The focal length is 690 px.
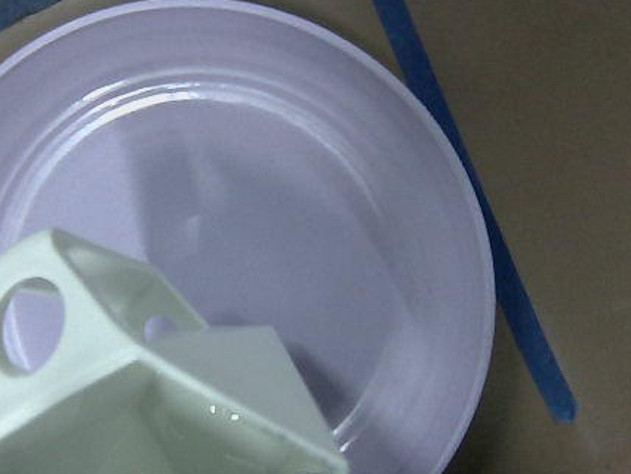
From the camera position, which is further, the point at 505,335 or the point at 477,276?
the point at 505,335

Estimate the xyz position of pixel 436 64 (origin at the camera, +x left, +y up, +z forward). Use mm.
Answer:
(-42, 60, 244)

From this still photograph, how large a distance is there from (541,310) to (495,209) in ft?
0.132

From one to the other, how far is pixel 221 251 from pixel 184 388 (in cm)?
9.0

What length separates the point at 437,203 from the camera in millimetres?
235

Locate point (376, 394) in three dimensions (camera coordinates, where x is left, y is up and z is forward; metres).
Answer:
(-0.022, -0.057, 0.248)

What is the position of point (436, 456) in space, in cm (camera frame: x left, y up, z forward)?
(-4.1, -7.4, 23.0)

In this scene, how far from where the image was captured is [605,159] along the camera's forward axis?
24.6cm

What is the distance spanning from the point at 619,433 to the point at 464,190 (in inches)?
4.35

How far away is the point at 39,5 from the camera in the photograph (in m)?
0.243

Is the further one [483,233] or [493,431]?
[493,431]

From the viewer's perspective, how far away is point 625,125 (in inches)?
9.66

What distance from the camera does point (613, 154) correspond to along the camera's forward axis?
24.6 cm

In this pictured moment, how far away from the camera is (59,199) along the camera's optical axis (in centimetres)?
24.6

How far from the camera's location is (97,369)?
15.3 centimetres

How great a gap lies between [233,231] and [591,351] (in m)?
0.137

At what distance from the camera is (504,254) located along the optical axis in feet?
0.815

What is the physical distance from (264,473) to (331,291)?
2.78 inches

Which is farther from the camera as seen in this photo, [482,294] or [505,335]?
[505,335]

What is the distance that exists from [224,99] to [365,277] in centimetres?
8.0

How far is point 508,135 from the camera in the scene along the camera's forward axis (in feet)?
0.807
